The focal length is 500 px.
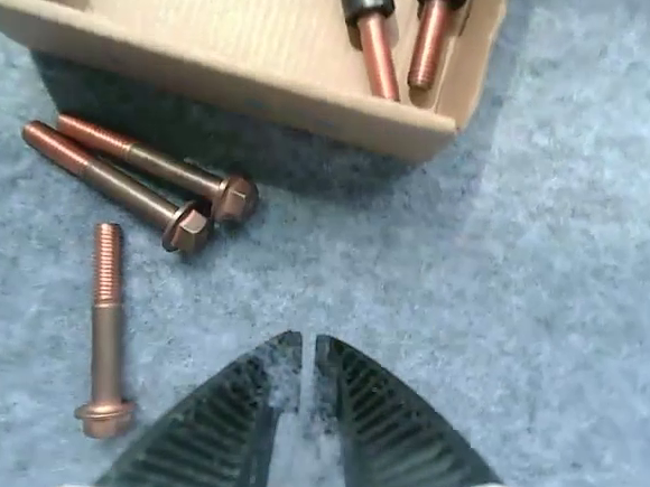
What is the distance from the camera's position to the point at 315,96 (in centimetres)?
13.5

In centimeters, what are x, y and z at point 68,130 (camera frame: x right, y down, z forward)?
(-9.0, -4.0, 18.3)

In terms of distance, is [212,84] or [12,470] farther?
[12,470]

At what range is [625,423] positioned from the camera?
0.602 ft

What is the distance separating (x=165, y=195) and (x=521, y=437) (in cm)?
15.9

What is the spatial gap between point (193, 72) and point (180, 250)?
68 mm

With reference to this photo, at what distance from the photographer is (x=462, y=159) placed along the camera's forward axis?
0.608 feet

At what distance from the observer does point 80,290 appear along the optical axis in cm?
18.9

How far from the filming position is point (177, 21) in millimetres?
187

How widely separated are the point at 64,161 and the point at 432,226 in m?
0.133

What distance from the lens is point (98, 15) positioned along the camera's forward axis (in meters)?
0.188

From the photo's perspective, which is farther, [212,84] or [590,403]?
[590,403]

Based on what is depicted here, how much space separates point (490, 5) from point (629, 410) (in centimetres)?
15.1

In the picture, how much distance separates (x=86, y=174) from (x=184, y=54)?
7.0 cm

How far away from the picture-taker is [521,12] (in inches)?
7.32

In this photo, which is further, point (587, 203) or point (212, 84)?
point (587, 203)

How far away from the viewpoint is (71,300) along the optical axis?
7.44 inches

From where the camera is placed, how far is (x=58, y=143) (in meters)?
0.183

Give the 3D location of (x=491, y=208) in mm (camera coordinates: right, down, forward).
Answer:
(61, -13, 185)

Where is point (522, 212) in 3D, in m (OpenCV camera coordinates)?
(0.073, -0.012, 0.185)

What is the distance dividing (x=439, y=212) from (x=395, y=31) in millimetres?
67
